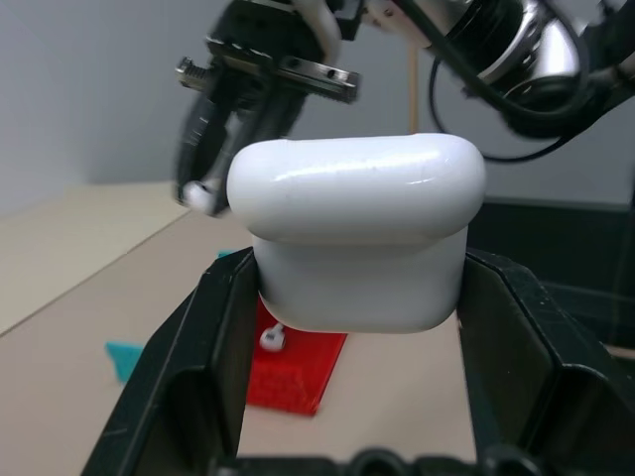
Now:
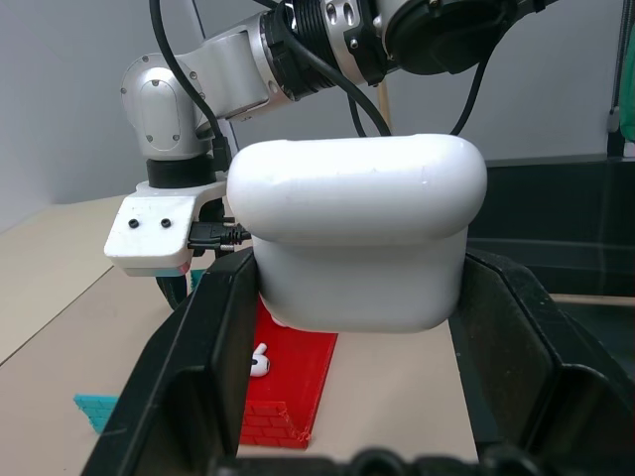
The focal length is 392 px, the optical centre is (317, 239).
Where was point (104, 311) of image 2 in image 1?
[132, 280]
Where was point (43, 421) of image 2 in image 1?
[71, 365]
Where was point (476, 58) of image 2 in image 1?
moved
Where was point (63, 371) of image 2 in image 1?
[91, 325]
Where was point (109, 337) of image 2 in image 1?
[136, 302]
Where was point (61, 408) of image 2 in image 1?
[88, 355]
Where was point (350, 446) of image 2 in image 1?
[355, 420]
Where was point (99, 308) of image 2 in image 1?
[128, 277]
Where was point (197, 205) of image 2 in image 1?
hidden
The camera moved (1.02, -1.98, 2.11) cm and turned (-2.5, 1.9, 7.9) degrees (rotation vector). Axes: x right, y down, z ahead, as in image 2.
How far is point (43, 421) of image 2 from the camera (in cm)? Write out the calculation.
In image 1: (71, 365)
Lens distortion: too large to triangulate
Estimated depth ≈ 27.0 cm
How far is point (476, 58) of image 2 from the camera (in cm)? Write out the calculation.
In image 1: it moved, so can't triangulate
Estimated depth ≈ 22.5 cm
